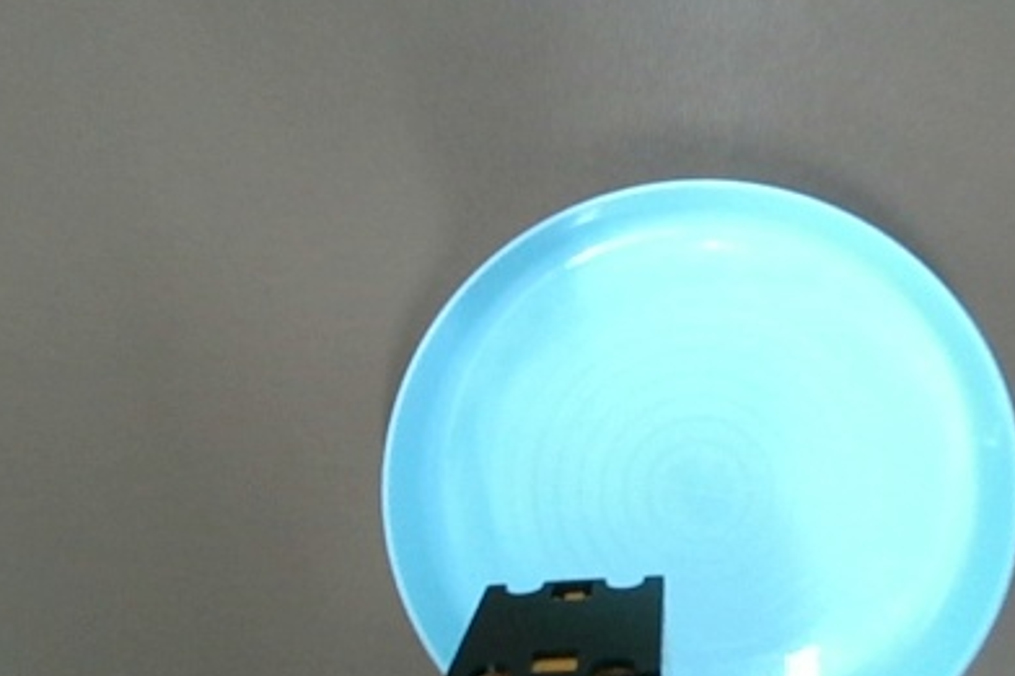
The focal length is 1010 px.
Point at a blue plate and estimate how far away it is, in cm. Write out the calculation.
Pixel: (705, 387)
Edges: (421, 349), (1006, 587)
Span in the image = sqrt((1006 - 421)^2 + (587 - 349)^2) = 632 px
True span ≈ 18.4 cm
Distance = focal length * true span / span in the image = 1010 * 18.4 / 632 = 29.4 cm
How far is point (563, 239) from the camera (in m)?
0.29
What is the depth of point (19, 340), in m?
0.31
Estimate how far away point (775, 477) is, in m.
0.30
